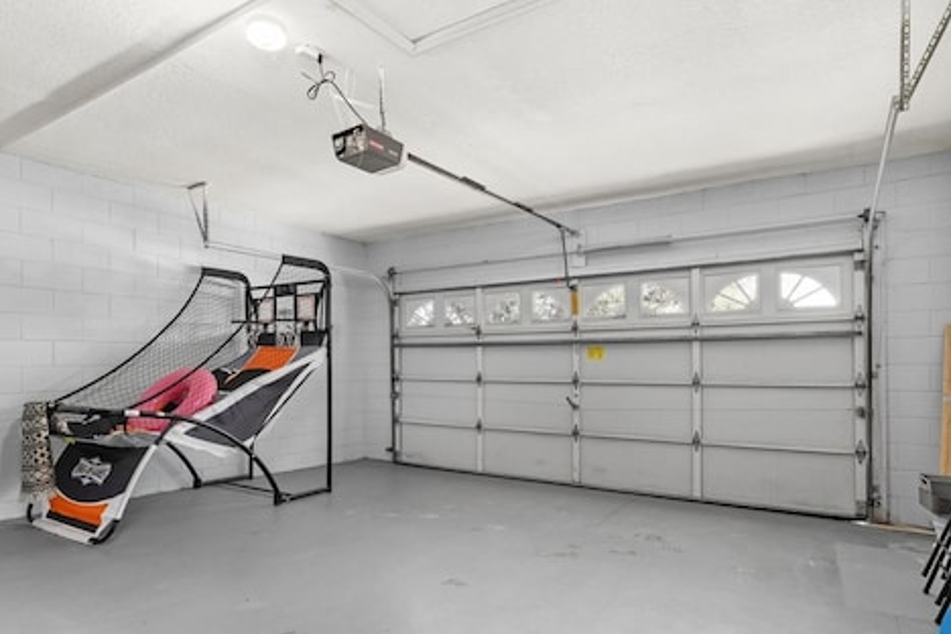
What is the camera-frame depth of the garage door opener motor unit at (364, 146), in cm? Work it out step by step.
Opposite edges: (332, 134), (402, 163)
Actual size parallel to the image plane ≈ 40.2 cm
Size in pixels = sqrt((402 - 332)^2 + (163 - 134)^2) = 76 px
Focal length ≈ 560 px
Distance from the camera = focal length * actual size / size in pixels = 560 * 40.2 / 76 = 296.2 cm
